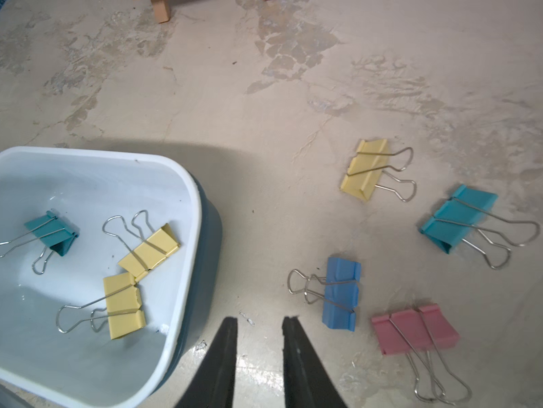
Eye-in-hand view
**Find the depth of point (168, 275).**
216 millimetres.

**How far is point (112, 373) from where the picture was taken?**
169 millimetres.

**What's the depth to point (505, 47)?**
233 millimetres.

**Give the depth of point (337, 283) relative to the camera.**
194 millimetres.

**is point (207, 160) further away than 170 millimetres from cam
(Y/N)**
Y.

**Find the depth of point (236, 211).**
238 millimetres.

